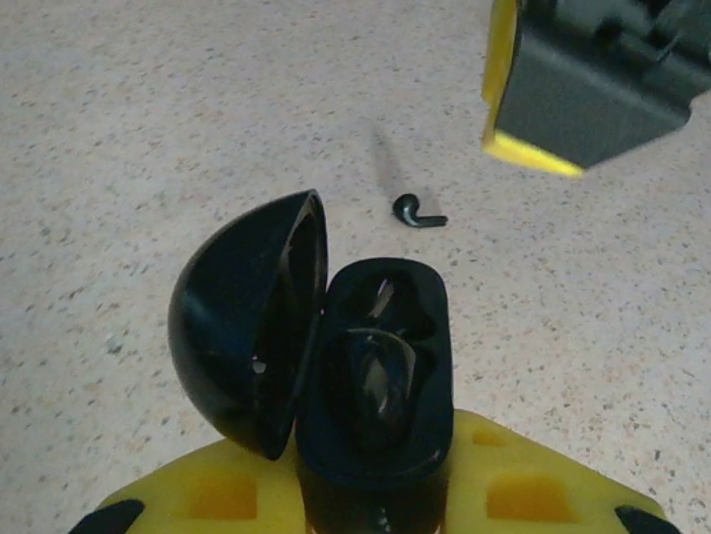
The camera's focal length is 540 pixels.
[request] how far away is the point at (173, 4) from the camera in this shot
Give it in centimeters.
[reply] It's 38.0 centimeters away.
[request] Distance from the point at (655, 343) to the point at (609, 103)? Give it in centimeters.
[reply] It comes to 17.7 centimeters.
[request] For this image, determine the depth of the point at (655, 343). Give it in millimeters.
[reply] That's 280 millimeters.
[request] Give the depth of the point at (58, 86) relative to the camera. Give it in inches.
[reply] Maybe 12.3 inches.
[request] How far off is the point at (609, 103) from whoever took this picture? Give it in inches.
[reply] About 6.0 inches from the camera.
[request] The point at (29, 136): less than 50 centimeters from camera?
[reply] yes
